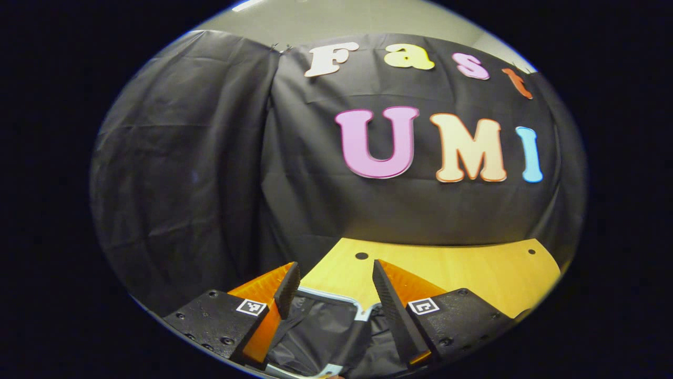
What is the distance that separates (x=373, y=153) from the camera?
2.026 ft

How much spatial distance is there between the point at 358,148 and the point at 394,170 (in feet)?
0.557

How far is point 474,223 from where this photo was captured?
1.715 ft

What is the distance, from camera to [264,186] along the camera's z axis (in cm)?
78.7

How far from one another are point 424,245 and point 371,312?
0.461m

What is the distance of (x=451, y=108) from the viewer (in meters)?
0.445

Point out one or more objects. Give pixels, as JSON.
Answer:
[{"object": "wooden table", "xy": [473, 273]}, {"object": "suitcase", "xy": [326, 337]}]

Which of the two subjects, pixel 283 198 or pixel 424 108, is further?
pixel 283 198

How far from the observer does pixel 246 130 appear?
25.77 inches

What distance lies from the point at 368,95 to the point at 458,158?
17.31 inches

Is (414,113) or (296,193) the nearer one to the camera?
(414,113)

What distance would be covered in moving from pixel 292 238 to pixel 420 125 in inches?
33.33

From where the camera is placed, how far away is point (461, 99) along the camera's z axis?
0.412 meters

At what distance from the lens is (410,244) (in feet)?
2.157

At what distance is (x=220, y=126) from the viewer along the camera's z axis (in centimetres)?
52.0

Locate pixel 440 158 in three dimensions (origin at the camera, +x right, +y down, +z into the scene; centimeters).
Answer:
(38.1, -14.7, 52.2)

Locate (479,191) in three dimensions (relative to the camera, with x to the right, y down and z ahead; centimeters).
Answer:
(56.6, -0.7, 48.7)
